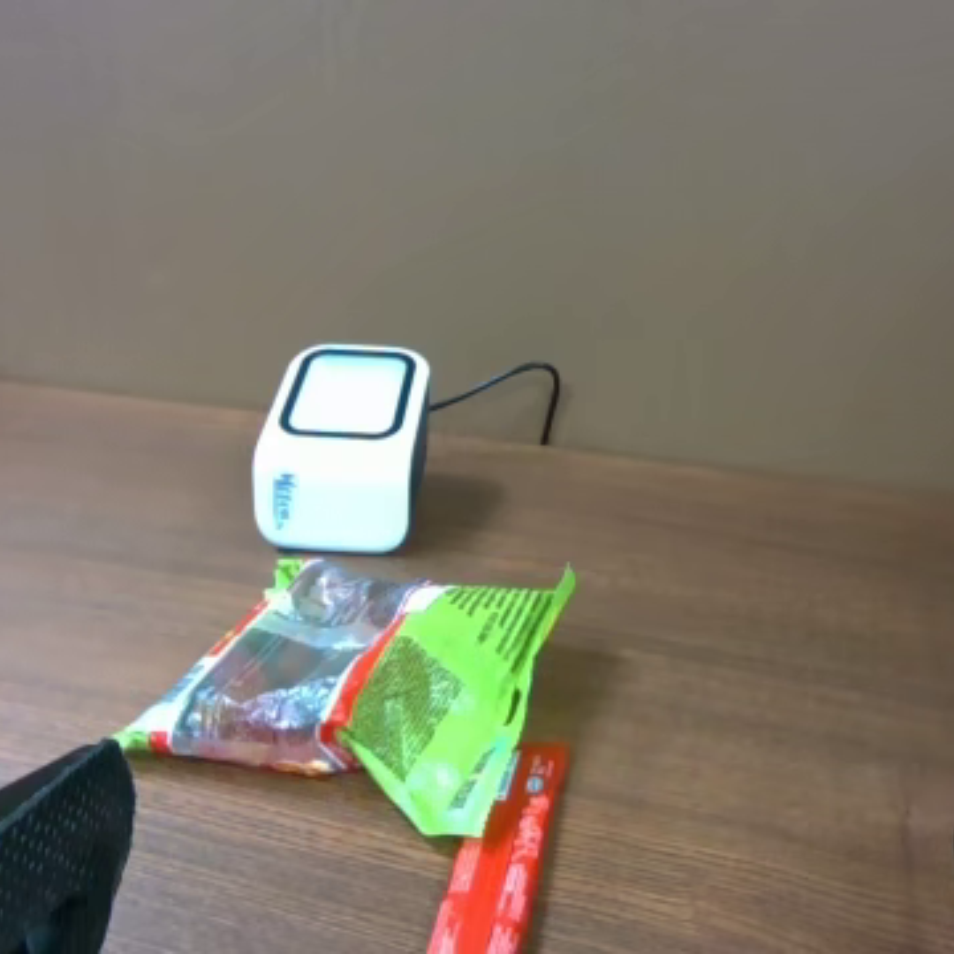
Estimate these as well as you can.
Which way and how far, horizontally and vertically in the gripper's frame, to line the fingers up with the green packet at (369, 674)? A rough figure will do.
Go 0.07 m left and 0.14 m down.
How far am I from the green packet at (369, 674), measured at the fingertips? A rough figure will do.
Looks like 0.25 m.
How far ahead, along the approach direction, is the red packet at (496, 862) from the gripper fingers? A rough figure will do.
Still 0.15 m.
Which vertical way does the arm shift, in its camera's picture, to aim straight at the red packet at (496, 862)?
Move the hand down.
